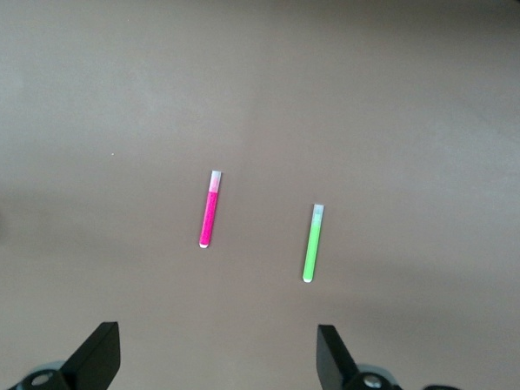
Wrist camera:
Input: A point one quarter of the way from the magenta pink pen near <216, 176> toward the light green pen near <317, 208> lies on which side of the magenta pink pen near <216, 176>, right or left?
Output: right
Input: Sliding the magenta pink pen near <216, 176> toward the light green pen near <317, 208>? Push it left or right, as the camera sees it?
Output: right
